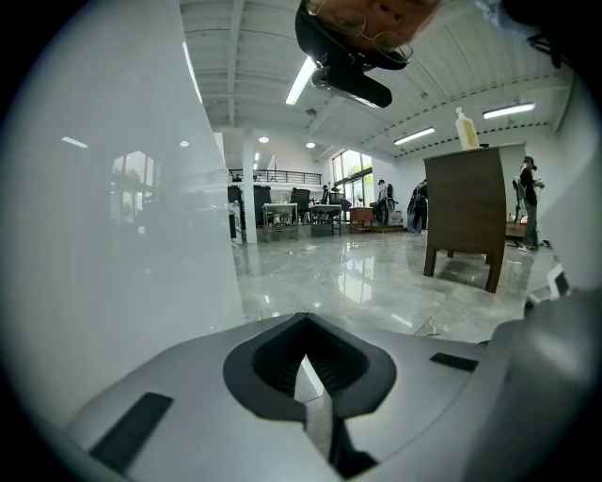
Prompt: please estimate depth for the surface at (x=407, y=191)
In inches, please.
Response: 169.2 inches

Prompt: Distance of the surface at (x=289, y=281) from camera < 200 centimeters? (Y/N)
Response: Y

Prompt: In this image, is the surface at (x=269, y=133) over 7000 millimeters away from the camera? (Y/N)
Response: N

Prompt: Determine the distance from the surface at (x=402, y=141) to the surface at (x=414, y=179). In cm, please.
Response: 179.2 centimeters

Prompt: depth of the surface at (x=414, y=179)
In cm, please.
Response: 399.6 centimeters

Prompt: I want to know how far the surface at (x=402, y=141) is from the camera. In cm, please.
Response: 284.5 centimeters

